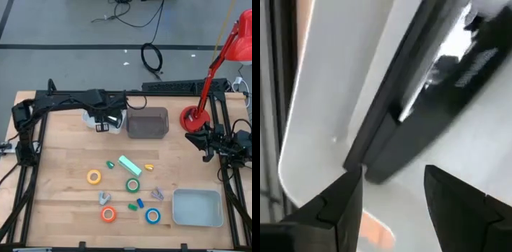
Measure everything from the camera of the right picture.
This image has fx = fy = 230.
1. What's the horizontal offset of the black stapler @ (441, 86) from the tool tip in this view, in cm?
Just about 4 centimetres to the right.
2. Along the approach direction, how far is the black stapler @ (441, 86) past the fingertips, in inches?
About 2 inches.
